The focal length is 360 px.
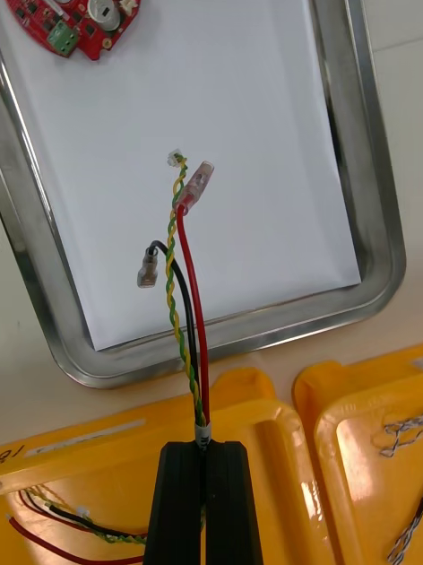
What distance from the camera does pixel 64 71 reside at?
236mm

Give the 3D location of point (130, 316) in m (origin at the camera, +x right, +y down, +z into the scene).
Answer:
(-0.063, 0.026, 0.273)

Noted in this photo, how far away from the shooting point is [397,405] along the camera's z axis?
0.993 feet

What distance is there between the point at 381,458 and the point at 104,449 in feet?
0.786

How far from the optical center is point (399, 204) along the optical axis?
272mm

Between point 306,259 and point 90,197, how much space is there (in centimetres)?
16.8

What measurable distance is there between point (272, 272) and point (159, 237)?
90 mm

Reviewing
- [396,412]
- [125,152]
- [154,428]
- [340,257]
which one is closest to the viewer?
[154,428]

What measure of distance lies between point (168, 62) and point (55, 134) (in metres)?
0.093

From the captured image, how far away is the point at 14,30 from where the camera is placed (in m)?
0.230

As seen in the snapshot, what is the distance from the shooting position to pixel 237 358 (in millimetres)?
287

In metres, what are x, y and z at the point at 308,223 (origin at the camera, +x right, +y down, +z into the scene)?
(0.073, -0.044, 0.268)

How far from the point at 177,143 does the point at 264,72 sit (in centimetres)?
7.8

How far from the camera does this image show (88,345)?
0.268 metres

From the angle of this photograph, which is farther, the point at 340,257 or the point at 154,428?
the point at 340,257

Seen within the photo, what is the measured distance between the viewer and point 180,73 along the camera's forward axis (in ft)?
0.791

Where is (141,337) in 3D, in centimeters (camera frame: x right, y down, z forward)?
(-5.5, 4.3, 27.7)

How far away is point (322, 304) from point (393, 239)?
6.7cm

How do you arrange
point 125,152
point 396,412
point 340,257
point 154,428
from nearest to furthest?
1. point 154,428
2. point 125,152
3. point 340,257
4. point 396,412

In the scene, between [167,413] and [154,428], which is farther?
[167,413]

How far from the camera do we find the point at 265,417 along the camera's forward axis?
8.85 inches

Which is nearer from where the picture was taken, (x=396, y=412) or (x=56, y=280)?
(x=56, y=280)

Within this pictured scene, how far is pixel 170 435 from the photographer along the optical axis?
22.3 cm
